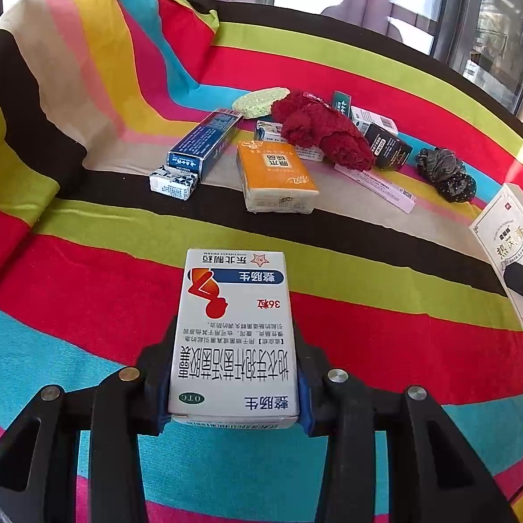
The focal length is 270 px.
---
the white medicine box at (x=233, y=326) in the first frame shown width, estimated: 40 mm
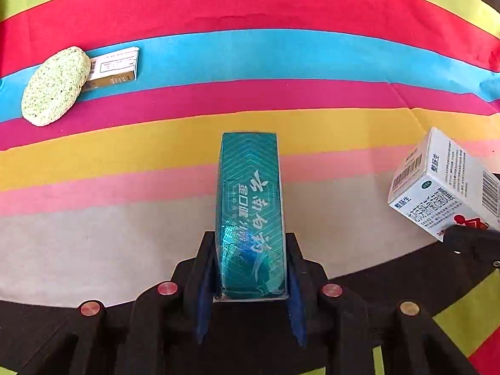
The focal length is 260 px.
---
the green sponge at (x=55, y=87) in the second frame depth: 172 mm
